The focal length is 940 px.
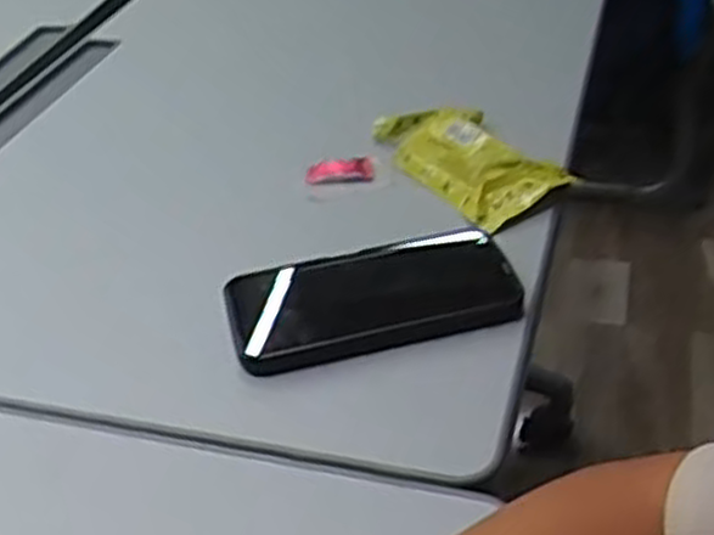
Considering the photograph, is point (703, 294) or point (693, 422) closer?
point (693, 422)

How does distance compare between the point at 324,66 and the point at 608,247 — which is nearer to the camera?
the point at 324,66

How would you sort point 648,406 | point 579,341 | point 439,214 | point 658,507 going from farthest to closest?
point 579,341, point 648,406, point 439,214, point 658,507

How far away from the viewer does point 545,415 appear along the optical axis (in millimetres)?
1240

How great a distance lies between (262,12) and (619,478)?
0.900 meters

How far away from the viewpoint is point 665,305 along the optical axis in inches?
59.76

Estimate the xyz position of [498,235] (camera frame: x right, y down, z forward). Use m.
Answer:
(0.093, -0.021, 0.619)

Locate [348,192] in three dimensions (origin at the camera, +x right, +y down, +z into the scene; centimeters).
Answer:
(-0.6, -5.5, 69.2)

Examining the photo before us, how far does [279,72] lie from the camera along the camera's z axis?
1.332 metres

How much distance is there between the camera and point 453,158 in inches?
26.54

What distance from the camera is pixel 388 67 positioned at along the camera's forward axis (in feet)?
4.497

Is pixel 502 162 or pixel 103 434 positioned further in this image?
pixel 502 162

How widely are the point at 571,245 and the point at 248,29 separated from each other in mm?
635

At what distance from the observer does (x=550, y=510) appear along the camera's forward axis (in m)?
0.385

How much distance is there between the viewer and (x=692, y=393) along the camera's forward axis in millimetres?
1296

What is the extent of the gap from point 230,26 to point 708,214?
2.939 feet

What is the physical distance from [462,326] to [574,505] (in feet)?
0.595

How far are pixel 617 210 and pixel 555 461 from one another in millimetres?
533

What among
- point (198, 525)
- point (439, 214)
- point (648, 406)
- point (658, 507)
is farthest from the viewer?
point (648, 406)

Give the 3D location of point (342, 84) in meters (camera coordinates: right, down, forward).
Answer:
(-0.021, -0.271, 1.390)

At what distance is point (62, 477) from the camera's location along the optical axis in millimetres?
492

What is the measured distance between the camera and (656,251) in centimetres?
155.8

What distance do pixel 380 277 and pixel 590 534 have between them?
232 millimetres
